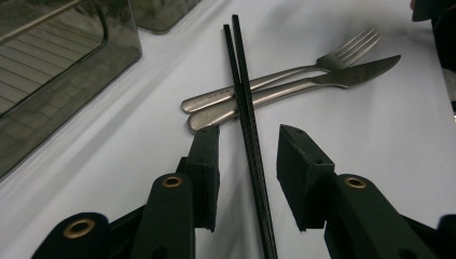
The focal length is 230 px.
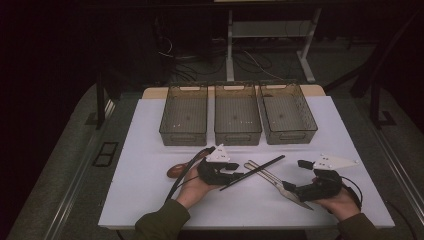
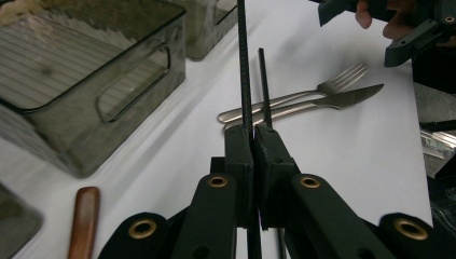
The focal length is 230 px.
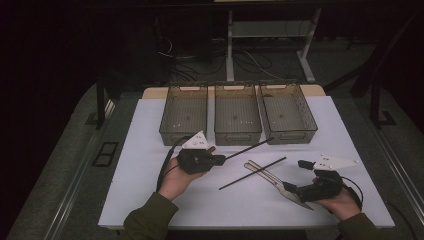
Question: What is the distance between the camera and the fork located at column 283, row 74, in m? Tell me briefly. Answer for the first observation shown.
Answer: That's 0.197 meters.

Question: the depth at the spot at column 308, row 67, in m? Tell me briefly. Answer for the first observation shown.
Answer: Its depth is about 0.206 meters.

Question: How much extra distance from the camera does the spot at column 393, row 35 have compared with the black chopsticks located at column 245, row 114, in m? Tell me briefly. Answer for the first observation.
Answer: The spot at column 393, row 35 is 0.094 meters farther back.

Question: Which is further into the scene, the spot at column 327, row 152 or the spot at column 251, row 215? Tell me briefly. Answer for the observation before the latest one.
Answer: The spot at column 327, row 152 is further.

